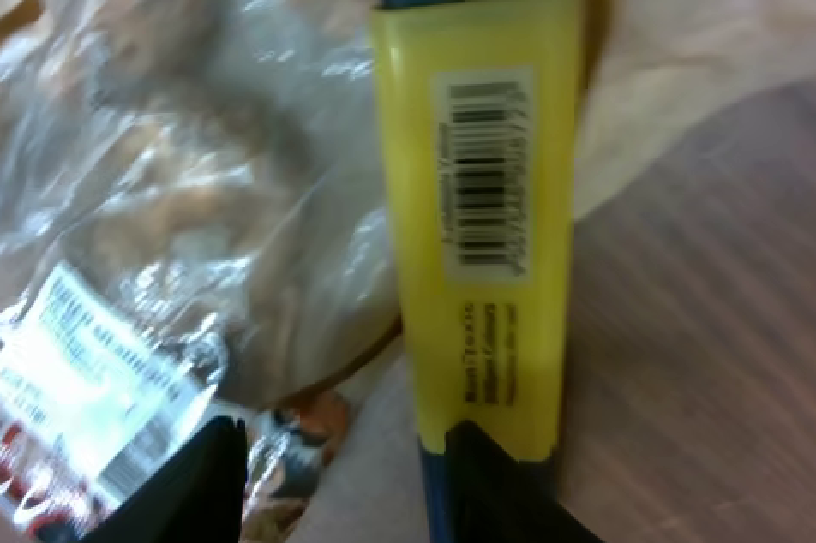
| the barcode at pixel <486, 129> grip opening (inches) | 0.5 |
| length (the barcode at pixel <486, 129>) (inches) | 1.2 |
| distance camera to the yellow highlighter at pixel <479, 17> (inches) | 2.9 |
